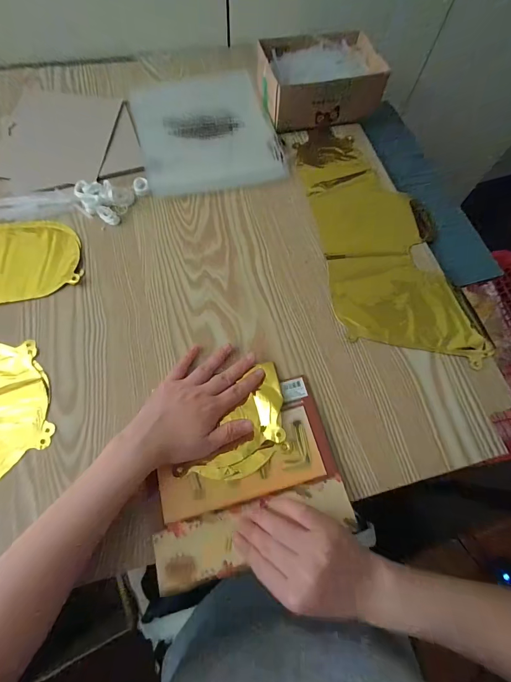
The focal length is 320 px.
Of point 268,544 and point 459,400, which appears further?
point 459,400

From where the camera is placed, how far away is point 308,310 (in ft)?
1.343

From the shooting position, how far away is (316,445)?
339 mm

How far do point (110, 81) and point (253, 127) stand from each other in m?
0.284

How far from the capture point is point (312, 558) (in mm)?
258

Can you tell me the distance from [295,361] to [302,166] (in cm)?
33.1

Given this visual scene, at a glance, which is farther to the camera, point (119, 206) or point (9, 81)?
point (9, 81)

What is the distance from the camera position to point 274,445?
1.113 feet

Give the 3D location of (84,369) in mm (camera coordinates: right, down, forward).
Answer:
(-200, 33, 370)

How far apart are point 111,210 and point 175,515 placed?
0.400 metres

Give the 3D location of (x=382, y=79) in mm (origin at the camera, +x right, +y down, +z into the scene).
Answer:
(203, -417, 506)

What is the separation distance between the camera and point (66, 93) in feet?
1.802

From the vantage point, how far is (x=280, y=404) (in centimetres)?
35.0

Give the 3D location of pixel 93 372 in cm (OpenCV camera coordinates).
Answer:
(-18.9, 3.6, 37.0)

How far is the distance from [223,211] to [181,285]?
13.7 centimetres

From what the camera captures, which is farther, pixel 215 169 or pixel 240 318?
pixel 215 169

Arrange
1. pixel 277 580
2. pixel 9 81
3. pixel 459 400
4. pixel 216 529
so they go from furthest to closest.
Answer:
pixel 9 81 > pixel 459 400 > pixel 216 529 > pixel 277 580

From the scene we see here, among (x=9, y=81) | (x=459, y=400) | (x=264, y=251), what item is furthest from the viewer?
(x=9, y=81)

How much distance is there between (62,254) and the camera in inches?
16.51

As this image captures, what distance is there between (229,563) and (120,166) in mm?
541

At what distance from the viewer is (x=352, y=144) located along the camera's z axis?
0.528 meters

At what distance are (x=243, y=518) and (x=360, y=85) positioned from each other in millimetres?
646

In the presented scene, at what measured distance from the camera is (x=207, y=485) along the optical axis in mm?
323
